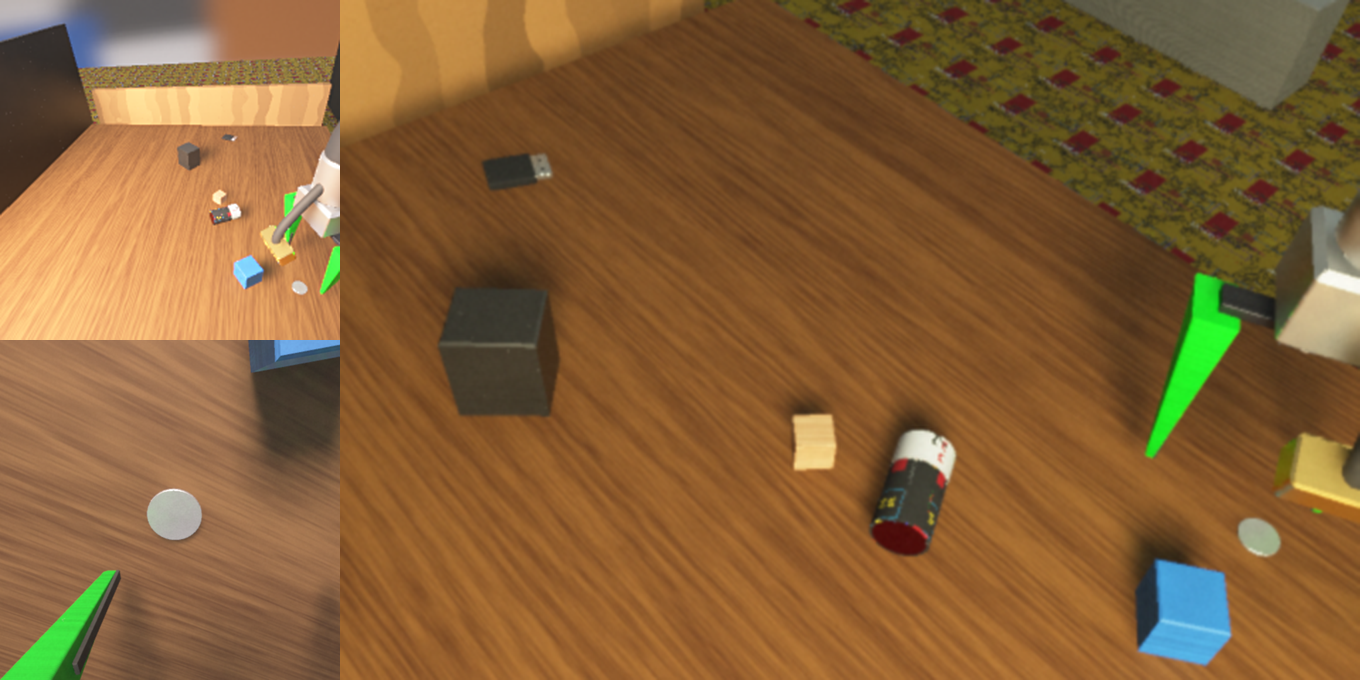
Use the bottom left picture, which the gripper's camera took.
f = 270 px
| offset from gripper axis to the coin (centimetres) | left: 2 and up: 2 |
